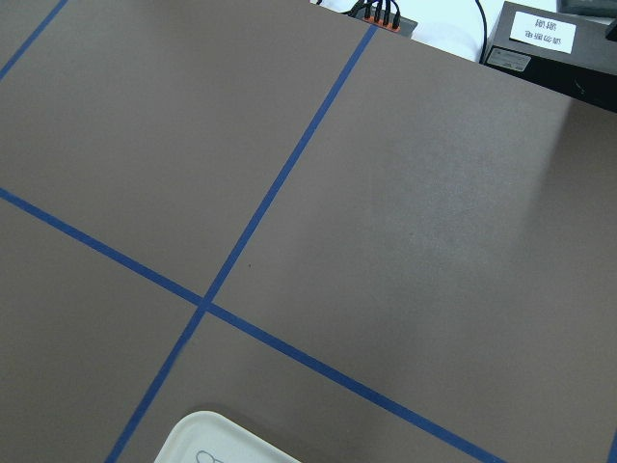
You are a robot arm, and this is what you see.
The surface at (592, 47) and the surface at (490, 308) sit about fifteen inches from each other.
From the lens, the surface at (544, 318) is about seventeen inches away.
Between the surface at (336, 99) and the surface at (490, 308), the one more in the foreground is the surface at (490, 308).
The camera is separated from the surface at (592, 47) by twenty-three inches.
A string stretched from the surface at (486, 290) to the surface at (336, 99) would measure eleven inches.
